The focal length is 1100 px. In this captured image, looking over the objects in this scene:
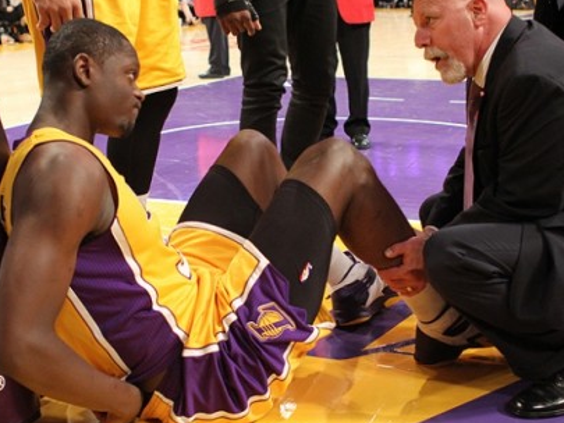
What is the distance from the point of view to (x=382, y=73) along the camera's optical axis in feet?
30.9

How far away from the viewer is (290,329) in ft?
8.91

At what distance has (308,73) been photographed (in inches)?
169

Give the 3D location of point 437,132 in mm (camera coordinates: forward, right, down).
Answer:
(6436, 911, -459)

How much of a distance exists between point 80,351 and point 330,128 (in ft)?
11.7

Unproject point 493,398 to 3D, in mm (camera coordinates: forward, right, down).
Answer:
(2881, 553, 489)

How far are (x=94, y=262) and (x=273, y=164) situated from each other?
2.85ft

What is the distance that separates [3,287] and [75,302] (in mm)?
245

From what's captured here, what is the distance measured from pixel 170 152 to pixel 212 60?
11.9 feet

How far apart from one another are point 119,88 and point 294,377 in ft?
3.18

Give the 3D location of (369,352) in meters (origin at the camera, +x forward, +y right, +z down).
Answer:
(3.25, 0.26, 0.42)

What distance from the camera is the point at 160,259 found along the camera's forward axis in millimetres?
2687

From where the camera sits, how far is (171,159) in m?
5.97

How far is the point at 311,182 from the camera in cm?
289

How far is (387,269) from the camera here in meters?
3.02

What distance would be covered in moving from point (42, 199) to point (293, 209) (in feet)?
2.43

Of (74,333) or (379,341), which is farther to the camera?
(379,341)

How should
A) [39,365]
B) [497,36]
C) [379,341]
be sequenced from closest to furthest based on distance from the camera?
[39,365]
[497,36]
[379,341]

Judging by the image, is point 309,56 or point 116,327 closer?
point 116,327

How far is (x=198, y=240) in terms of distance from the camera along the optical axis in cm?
307

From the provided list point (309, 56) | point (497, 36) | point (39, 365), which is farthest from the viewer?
point (309, 56)

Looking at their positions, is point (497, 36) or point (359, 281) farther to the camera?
point (359, 281)

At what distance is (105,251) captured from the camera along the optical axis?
2514 millimetres
